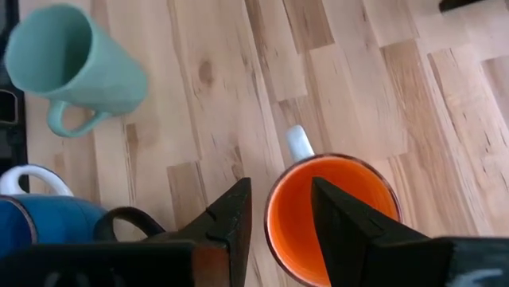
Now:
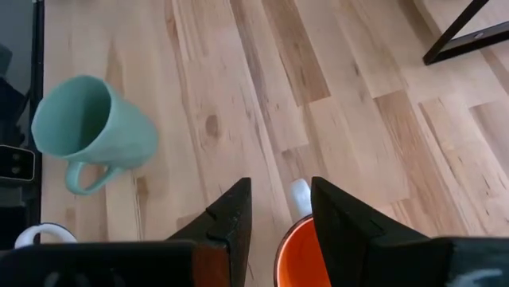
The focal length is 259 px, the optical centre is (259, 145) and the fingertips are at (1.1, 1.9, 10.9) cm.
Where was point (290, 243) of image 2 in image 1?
[282, 188]
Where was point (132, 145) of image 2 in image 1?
[118, 87]
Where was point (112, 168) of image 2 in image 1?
[100, 112]
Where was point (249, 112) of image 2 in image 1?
[245, 59]
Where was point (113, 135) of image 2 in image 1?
[96, 74]
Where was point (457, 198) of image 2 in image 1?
[456, 154]
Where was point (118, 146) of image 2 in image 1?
[102, 87]
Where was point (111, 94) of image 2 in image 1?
[93, 28]
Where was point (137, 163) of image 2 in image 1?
[126, 108]
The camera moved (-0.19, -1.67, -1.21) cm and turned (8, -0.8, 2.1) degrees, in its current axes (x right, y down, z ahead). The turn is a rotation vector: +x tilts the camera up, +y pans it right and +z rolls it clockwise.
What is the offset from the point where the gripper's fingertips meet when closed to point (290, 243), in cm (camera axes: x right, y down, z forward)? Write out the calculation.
Match in image 1: (282, 188)
Lens distortion: small
Without the rotation = (282, 188) rotated by (-8, 0.8, -2.1) degrees = (289, 225)
Parallax in y = 225 - 243 = -18 px
Pixels from centre = 225 - 145 = 80 px
Depth = (focal length * move down - pixels from centre * move ahead) / parallax = (259 * (-1.67) - 80 * (-1.21)) / (-18) = (-432.53 - (-96.8)) / (-18) = -335.73 / (-18) = 18.7 cm
Right of the camera = (x - centre x) * depth / focal length = (290 - 259) * 18.7 / 259 = 2.2 cm
Down from the camera = (y - centre y) * depth / focal length = (243 - 145) * 18.7 / 259 = 7.1 cm
Offset = (right, down, depth) - fingertips = (2.2, 7.1, 18.7) - (1.1, 1.9, 10.9) = (1.1, 5.2, 7.8) cm
If I closed now, would that point be between the fingertips? no
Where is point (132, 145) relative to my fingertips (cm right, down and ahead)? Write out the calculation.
Match in image 1: (118, 87)
Lens distortion: small
Without the rotation = (118, 87) rotated by (-8, 0.8, -2.1) degrees = (124, 129)
Parallax in y = 129 - 145 = -16 px
Pixels from centre = 129 - 145 = -16 px
Depth = (focal length * move down - pixels from centre * move ahead) / parallax = (259 * (-1.67) - (-16) * (-1.21)) / (-16) = (-432.53 - 19.36) / (-16) = -451.89 / (-16) = 28.2 cm
Right of the camera ~ -14.0 cm
Down from the camera ~ 0.1 cm
Offset = (right, down, depth) - fingertips = (-14.0, 0.1, 28.2) - (1.1, 1.9, 10.9) = (-15.1, -1.8, 17.3) cm
If I closed now, would that point be between the fingertips? no
